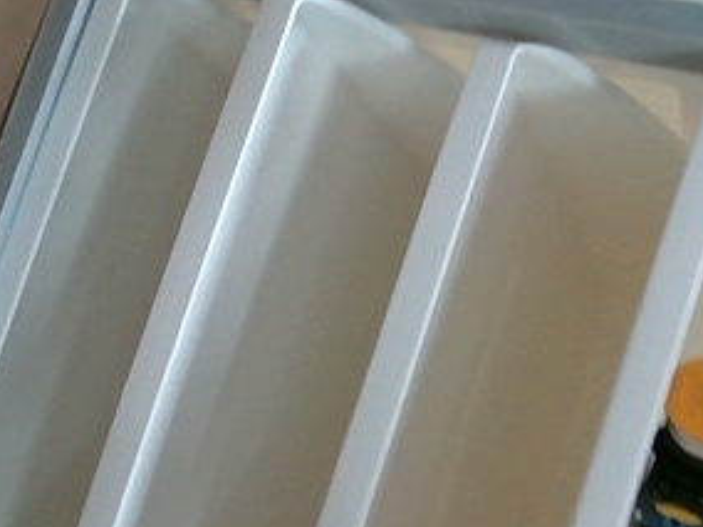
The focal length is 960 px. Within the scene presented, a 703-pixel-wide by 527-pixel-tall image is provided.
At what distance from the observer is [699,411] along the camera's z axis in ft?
1.012

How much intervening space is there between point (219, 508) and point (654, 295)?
15.3 centimetres

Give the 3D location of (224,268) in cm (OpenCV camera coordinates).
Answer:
(-3.8, 0.2, 29.1)

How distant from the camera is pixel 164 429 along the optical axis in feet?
0.921

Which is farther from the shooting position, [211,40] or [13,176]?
[211,40]

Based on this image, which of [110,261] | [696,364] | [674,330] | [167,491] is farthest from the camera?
[110,261]

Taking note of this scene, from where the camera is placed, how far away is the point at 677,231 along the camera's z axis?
9.41 inches

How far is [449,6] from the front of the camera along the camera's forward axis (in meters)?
0.283

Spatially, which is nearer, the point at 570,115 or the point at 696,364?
the point at 570,115

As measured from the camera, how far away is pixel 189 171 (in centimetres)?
37.2

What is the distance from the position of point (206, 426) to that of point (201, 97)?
136 millimetres

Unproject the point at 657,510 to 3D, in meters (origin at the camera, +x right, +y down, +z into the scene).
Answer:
(0.110, 0.089, 0.335)

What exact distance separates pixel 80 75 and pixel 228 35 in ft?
0.176

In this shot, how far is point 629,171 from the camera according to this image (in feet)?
1.049

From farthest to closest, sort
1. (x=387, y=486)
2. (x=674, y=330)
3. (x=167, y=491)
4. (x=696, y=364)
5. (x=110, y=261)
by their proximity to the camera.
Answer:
(x=110, y=261) > (x=696, y=364) > (x=167, y=491) > (x=387, y=486) > (x=674, y=330)

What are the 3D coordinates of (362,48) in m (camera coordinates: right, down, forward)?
(0.004, -0.067, 0.306)

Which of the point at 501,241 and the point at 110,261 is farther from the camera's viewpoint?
the point at 110,261

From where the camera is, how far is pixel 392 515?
0.875 feet

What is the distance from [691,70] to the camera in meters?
0.262

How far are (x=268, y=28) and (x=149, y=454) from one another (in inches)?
5.11

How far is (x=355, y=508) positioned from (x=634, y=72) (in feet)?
0.475

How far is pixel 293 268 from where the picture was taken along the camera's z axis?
32.0 cm
